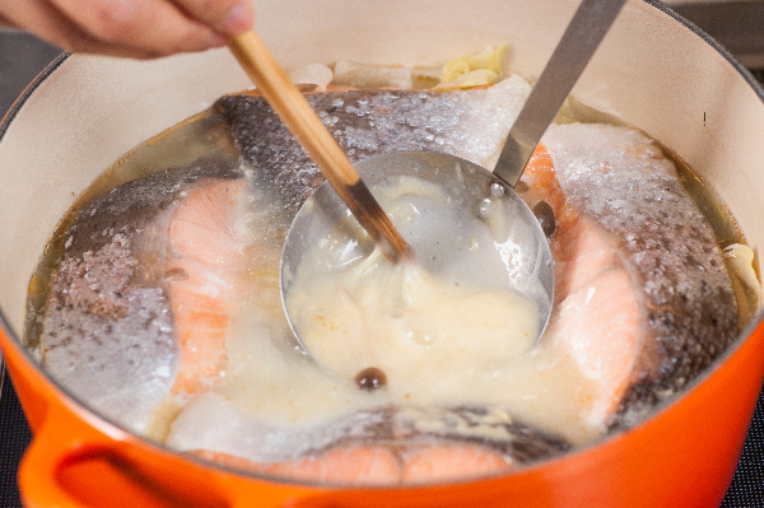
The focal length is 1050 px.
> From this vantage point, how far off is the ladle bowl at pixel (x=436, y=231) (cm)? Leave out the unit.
37.5
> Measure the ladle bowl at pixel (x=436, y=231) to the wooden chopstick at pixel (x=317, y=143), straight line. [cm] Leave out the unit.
7.0
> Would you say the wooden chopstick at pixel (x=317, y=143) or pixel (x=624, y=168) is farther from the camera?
pixel (x=624, y=168)
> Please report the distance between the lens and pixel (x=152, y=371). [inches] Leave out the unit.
12.9
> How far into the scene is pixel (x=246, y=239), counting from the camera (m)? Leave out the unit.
0.378
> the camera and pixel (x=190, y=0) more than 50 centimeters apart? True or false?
False
